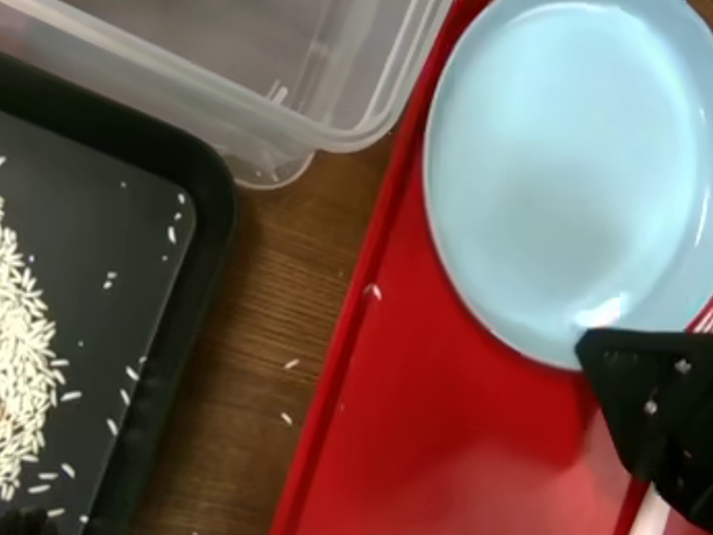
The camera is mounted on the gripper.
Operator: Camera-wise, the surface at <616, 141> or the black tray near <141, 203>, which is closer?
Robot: the black tray near <141, 203>
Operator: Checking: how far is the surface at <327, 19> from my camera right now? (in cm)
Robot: approximately 30 cm
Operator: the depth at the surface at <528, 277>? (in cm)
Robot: approximately 32 cm
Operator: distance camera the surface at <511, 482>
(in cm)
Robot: approximately 32 cm
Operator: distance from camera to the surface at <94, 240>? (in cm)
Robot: approximately 26 cm
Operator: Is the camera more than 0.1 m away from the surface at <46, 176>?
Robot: yes
